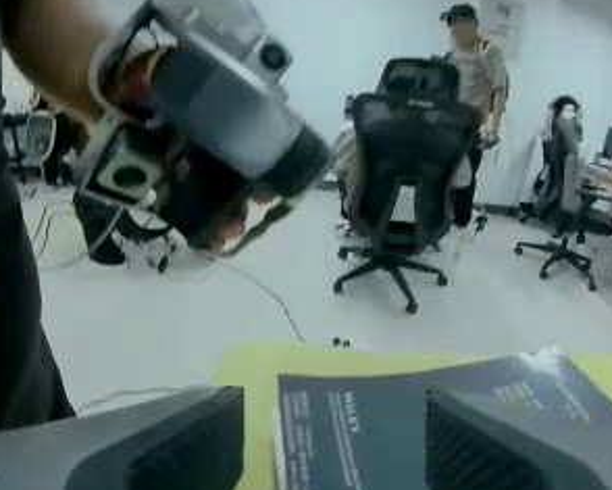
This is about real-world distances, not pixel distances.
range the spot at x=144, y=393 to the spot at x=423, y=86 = 1.57 meters
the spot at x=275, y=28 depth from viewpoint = 2.71 meters
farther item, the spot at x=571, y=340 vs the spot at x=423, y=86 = The spot at x=571, y=340
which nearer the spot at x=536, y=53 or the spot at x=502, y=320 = The spot at x=502, y=320
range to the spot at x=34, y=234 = 2.19 meters
